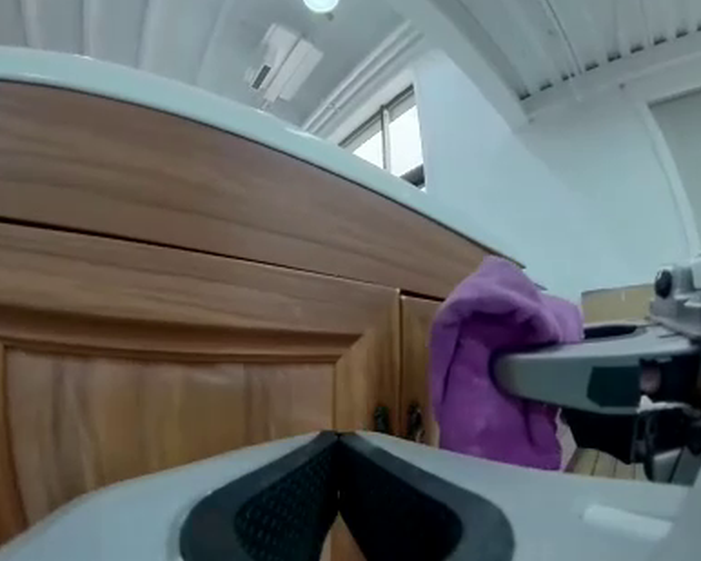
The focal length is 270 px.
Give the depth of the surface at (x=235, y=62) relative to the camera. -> About 393.9 cm
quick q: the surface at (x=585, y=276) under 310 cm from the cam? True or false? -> True
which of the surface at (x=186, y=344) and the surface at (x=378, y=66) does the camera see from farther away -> The surface at (x=378, y=66)
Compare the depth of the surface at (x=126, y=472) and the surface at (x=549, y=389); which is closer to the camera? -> The surface at (x=126, y=472)
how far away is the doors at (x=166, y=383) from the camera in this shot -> About 10.6 cm
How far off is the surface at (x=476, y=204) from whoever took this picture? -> About 268.8 cm
